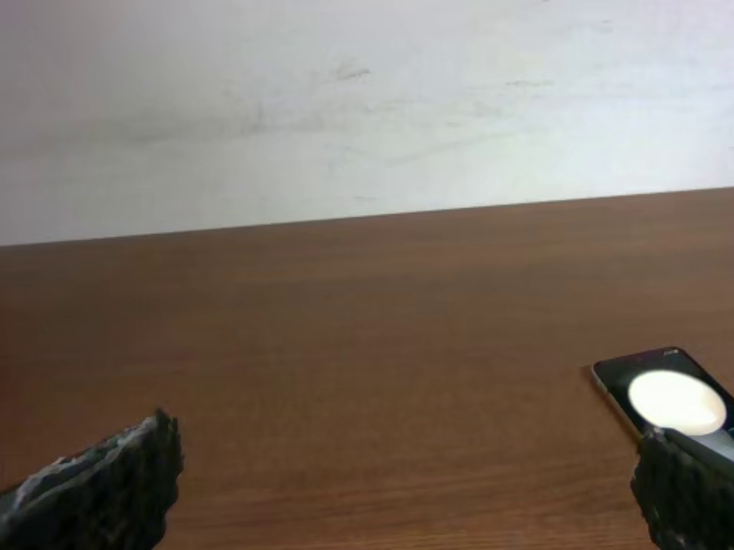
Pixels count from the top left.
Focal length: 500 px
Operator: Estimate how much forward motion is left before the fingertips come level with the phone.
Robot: 19.8cm.
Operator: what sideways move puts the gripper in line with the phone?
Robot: That's 16.2cm to the right.
